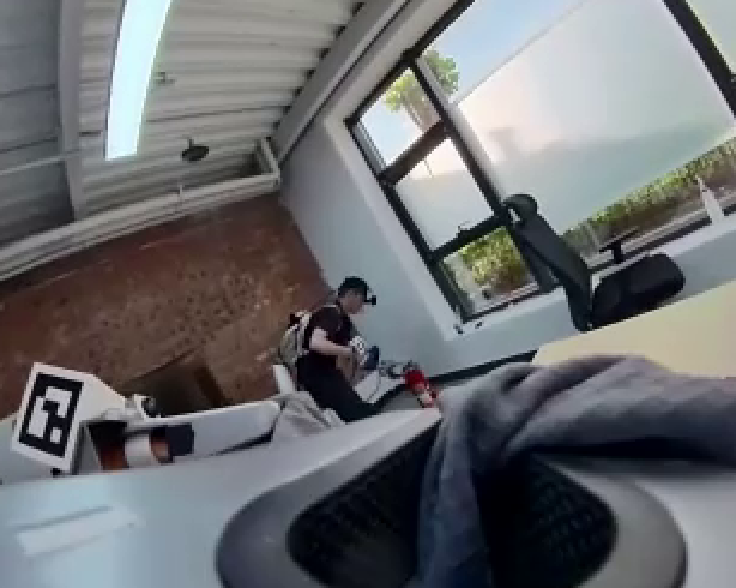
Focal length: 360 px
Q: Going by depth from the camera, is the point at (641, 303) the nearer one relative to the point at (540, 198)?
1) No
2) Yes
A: 2) Yes
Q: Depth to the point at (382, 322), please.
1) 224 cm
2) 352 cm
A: 2) 352 cm
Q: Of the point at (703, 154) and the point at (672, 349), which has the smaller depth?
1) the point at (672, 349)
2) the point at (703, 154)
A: 1) the point at (672, 349)
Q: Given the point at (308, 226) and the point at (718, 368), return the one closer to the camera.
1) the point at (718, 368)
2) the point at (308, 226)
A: 1) the point at (718, 368)
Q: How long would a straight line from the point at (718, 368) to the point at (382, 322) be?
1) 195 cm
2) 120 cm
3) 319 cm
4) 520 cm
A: 3) 319 cm
